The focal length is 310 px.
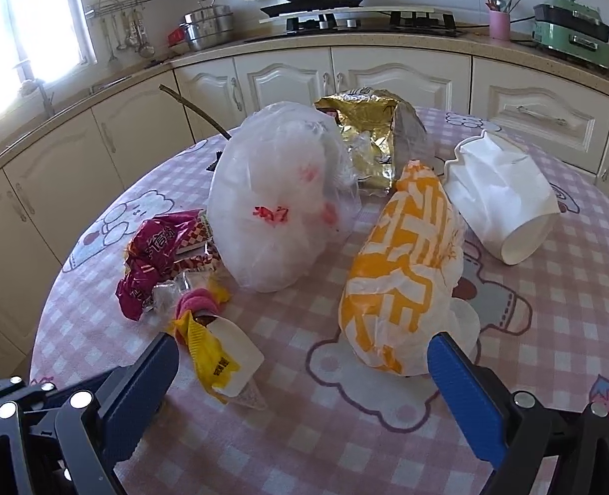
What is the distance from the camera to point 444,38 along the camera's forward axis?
0.57m

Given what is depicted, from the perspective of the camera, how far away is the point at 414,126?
0.23m

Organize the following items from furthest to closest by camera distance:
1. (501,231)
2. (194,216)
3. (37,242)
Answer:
(37,242), (194,216), (501,231)

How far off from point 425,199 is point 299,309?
0.300 ft

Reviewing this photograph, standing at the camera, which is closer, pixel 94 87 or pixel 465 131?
pixel 465 131

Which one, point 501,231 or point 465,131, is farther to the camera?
point 465,131

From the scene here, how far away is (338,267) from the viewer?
19.3cm

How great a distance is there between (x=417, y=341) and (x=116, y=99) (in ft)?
4.43

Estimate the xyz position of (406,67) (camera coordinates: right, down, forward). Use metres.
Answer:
(0.269, -0.473, 0.685)

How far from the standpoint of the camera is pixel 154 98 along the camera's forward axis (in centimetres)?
113.3

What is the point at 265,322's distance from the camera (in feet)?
0.55

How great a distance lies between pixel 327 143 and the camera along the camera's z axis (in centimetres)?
18.1

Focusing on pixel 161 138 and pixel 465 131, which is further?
pixel 161 138

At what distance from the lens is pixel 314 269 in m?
0.19

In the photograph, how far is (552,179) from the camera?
0.757 ft

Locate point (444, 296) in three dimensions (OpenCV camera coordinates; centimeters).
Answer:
(6.3, 2.2, 12.7)

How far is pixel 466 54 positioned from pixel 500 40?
0.30 metres

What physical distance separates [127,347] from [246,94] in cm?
109.5

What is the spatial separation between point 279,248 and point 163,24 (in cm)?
208.7

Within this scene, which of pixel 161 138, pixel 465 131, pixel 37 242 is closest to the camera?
pixel 465 131

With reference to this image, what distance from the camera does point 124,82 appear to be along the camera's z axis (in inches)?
38.68

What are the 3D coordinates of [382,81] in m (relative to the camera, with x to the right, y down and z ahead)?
(0.216, -0.459, 0.752)

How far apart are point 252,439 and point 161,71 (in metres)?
1.44
